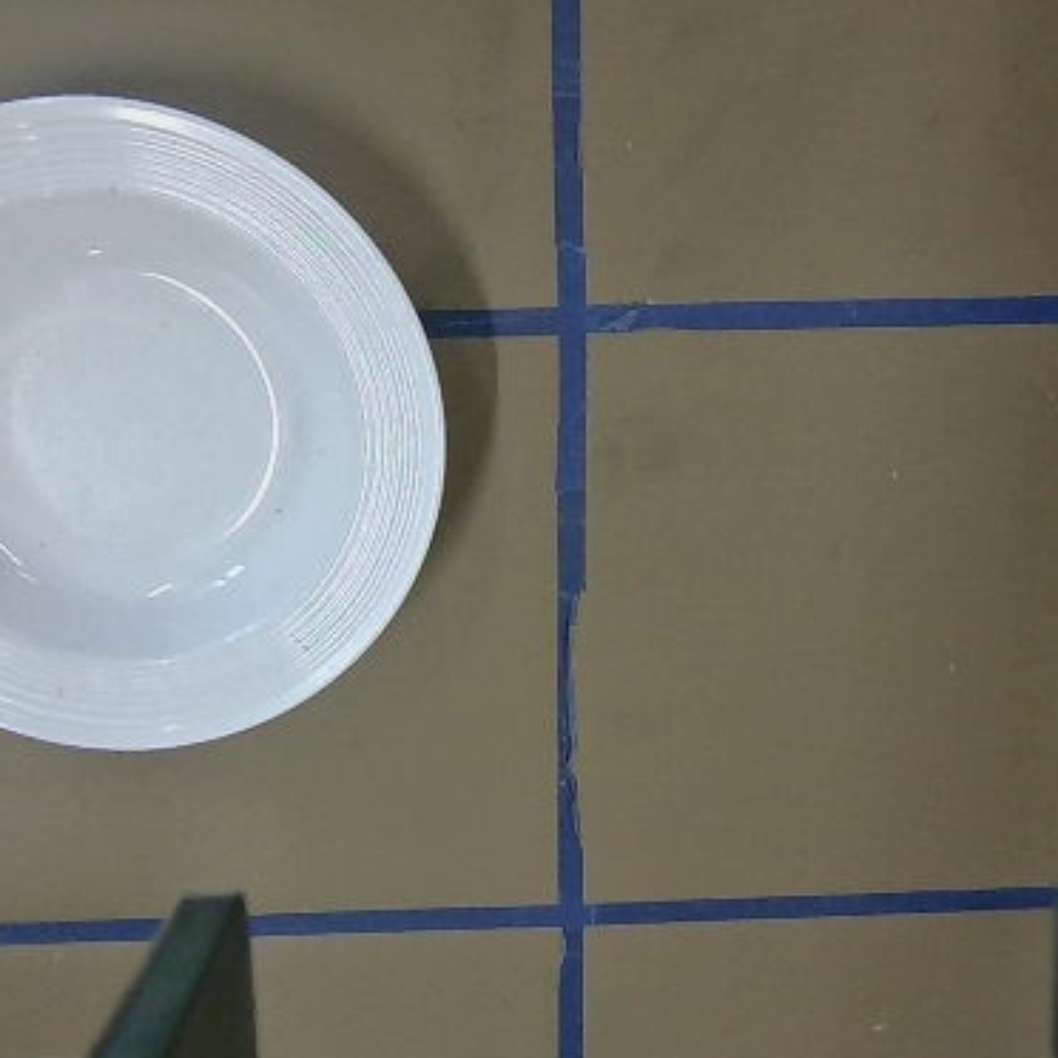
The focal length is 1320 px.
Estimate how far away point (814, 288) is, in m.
0.464
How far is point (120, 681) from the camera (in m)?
0.467
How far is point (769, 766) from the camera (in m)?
0.515
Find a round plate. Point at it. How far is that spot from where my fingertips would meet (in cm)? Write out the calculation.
Where the fingertips would meet: pixel (643, 917), depth ≈ 16.0 cm
Round plate: pixel (106, 425), depth ≈ 46.1 cm
Forward = object depth - fingertip depth = 46.1 - 16.0 = 30.1 cm
Right of the fingertips ≈ -16.5 cm
Down from the fingertips ≈ -6.3 cm
Total distance = √(forward² + right² + down²) = √(30.1² + (-16.5)² + (-6.3)²) = 34.9 cm
